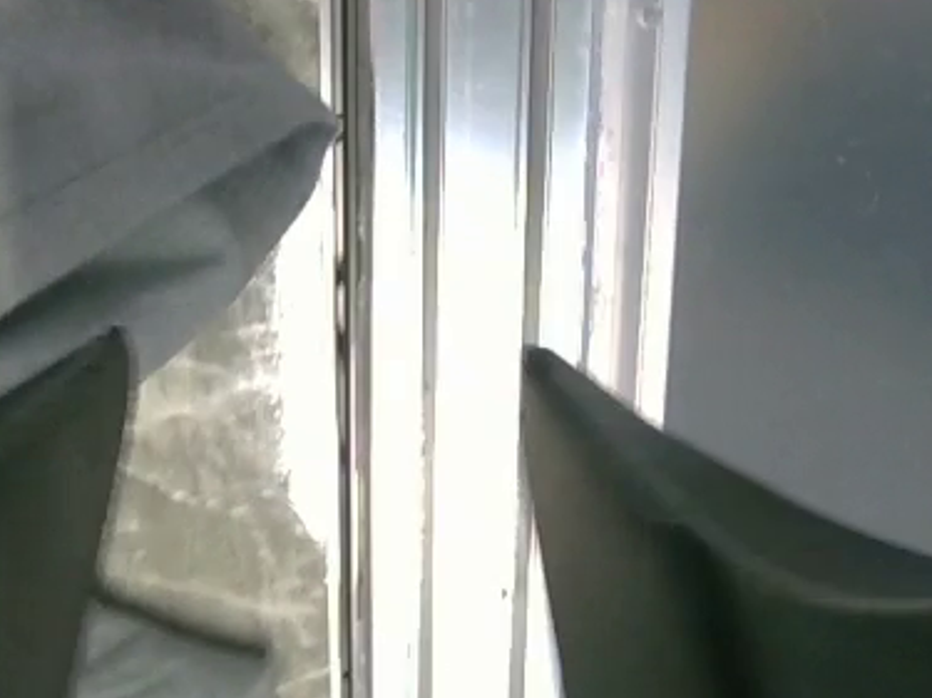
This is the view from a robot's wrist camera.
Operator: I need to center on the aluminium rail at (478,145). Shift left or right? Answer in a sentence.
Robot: I'd say right.
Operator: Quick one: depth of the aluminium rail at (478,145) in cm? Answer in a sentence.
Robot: I'd say 25.2 centimeters.
